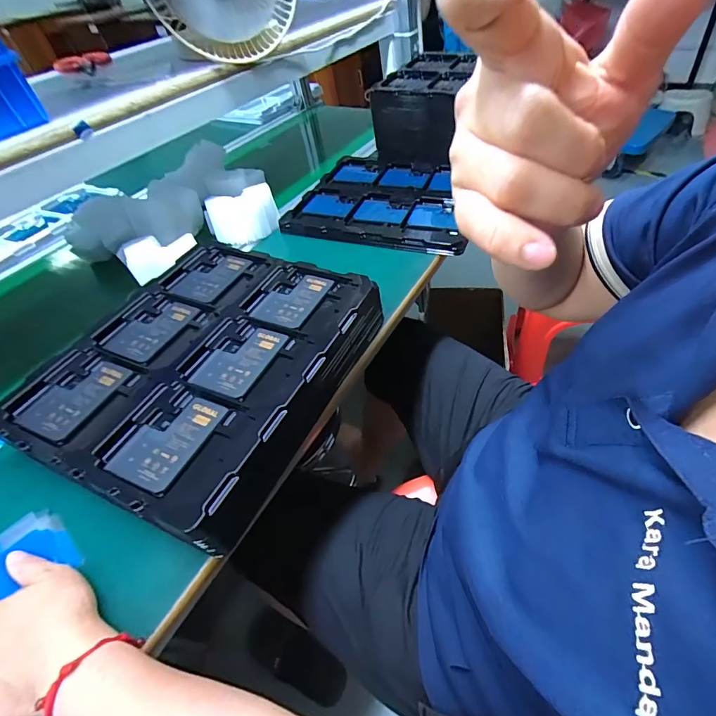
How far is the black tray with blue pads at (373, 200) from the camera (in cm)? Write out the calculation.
Edges: (281, 218), (466, 243)
Physical span ≈ 33.9 cm
Apparent span = √((466 - 281)² + (243 - 218)²) = 187 px
Focal length ≈ 400 px
Distance from the camera = focal length × physical span / apparent span = 400 × 33.9 / 187 = 72.5 cm
